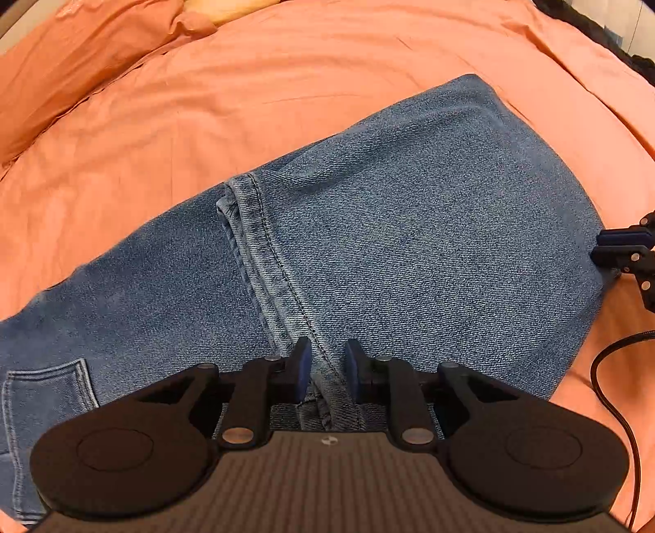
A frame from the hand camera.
The range from the camera to point <413, 222> is 0.149m.
The orange bed sheet at <287, 82> is at a depth of 0.267m.
The distance from the camera to point <94, 160> is 0.269m.
The depth at point <291, 212> is 0.155m.
The depth at point <112, 326> is 0.159m.
The distance between the camera and point <141, 138> comes out to 0.266m.
